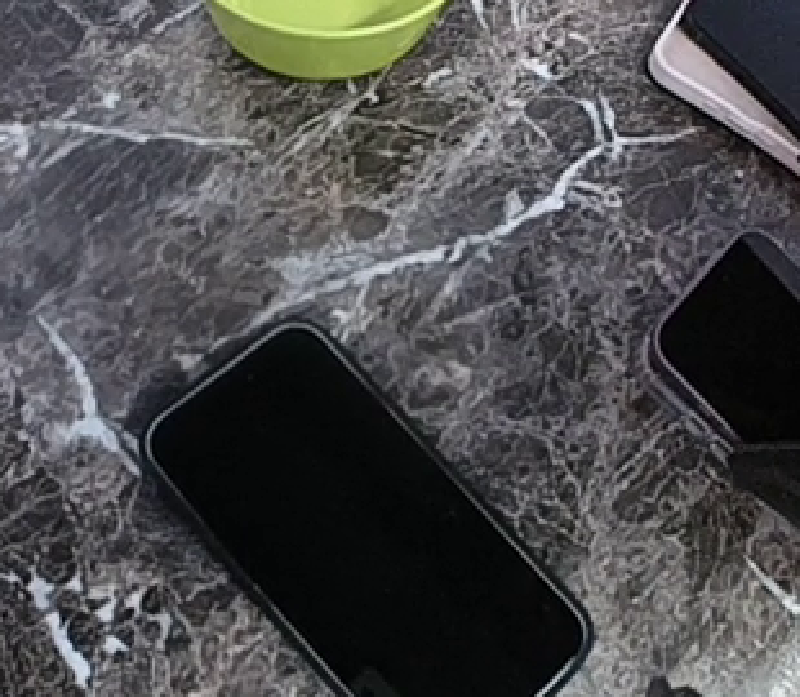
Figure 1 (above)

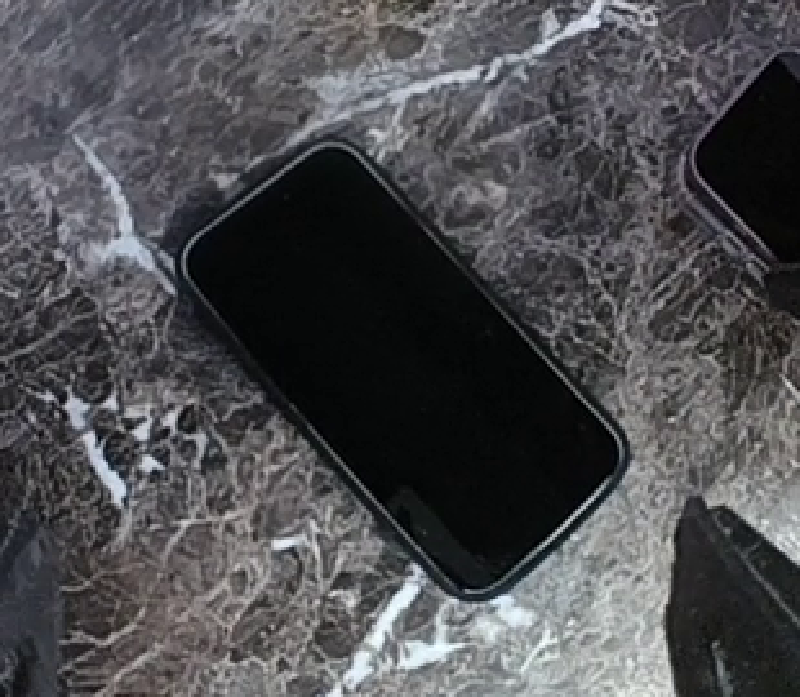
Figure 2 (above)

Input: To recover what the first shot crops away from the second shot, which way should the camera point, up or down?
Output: down
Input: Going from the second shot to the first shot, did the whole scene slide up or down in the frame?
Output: down
